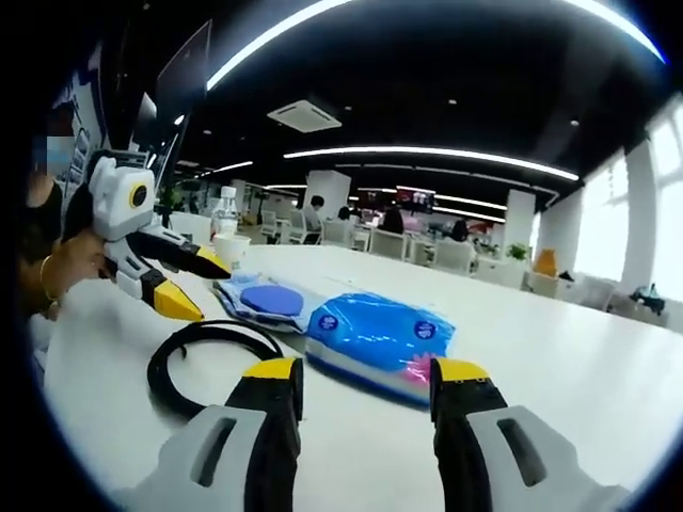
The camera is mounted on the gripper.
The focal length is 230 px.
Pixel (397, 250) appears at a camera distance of 2696 mm.
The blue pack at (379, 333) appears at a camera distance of 198 mm.
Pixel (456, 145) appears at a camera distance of 3689 mm.
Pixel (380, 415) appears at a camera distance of 151 mm.
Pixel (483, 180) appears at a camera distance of 4535 mm.
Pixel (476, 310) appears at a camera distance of 473 mm.
